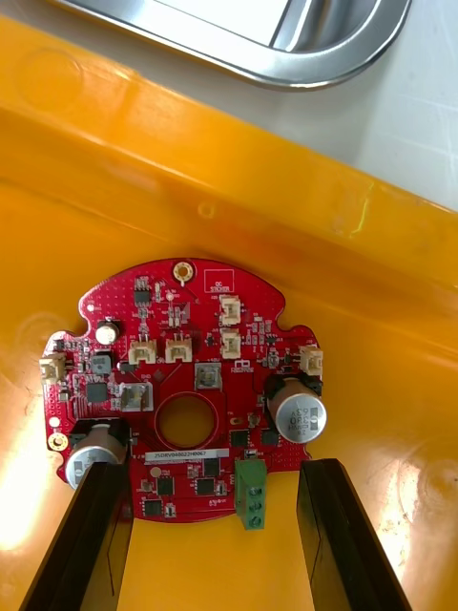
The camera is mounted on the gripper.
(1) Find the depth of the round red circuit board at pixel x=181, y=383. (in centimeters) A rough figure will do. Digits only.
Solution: 12
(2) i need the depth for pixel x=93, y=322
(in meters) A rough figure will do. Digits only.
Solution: 0.12
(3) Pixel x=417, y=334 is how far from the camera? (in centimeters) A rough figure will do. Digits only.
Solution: 13
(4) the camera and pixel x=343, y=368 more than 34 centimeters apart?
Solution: no
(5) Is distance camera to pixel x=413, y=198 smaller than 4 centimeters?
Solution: no
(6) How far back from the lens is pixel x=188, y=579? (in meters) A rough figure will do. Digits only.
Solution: 0.13
